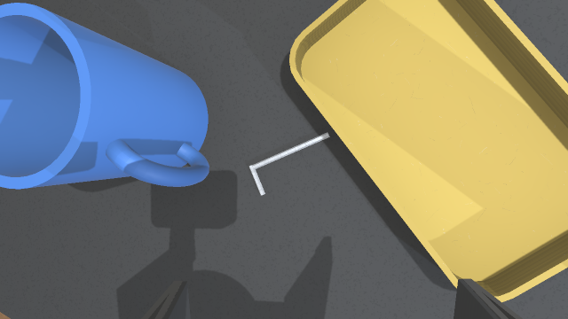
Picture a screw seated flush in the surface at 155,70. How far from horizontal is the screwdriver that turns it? 1 degree
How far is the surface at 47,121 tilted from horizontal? 90 degrees
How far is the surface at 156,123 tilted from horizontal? 90 degrees
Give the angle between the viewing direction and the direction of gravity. 13 degrees
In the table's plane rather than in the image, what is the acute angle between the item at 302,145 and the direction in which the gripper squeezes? 23 degrees
